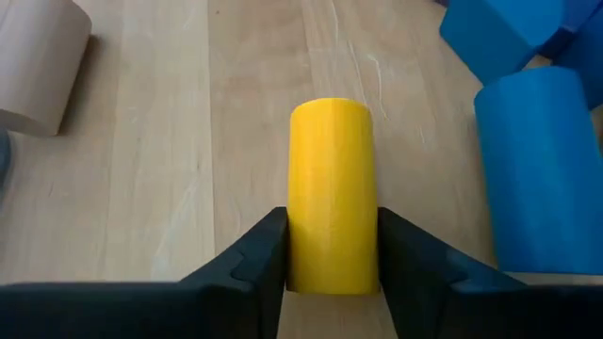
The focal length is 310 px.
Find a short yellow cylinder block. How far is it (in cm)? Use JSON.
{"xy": [329, 192], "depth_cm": 9.1}
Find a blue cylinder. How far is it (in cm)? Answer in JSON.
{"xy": [537, 169], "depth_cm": 8.7}
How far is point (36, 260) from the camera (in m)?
0.13
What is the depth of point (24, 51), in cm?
13.0
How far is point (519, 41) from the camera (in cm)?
9.9
